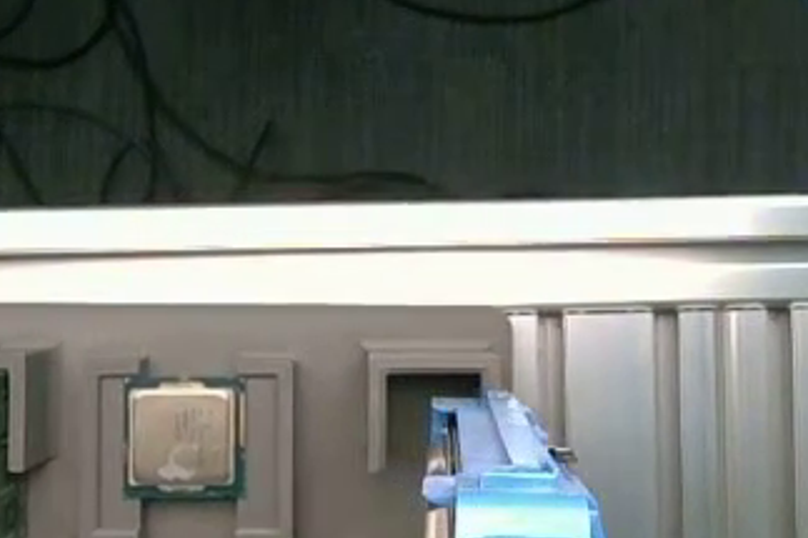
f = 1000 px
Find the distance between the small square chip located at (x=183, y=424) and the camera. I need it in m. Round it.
0.30
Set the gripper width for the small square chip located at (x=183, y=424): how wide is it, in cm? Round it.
3
